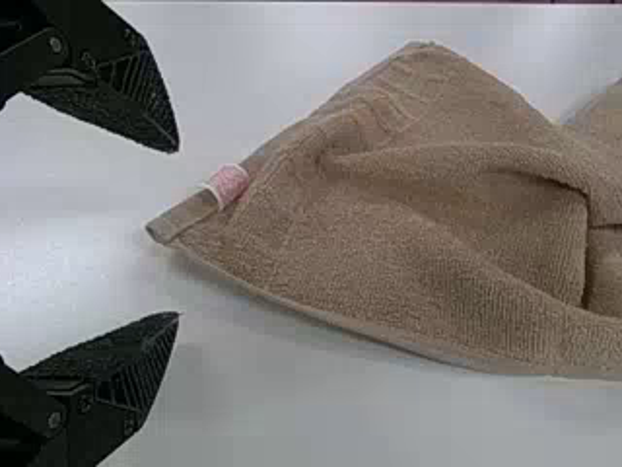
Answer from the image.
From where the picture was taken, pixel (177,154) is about 13.0 inches away.
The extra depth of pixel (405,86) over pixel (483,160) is 3.0 inches.
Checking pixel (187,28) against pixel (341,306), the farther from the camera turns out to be pixel (187,28).
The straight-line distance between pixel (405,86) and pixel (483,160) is 4.5 inches.
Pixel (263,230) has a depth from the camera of 11.3 inches.
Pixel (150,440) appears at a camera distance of 8.8 inches.
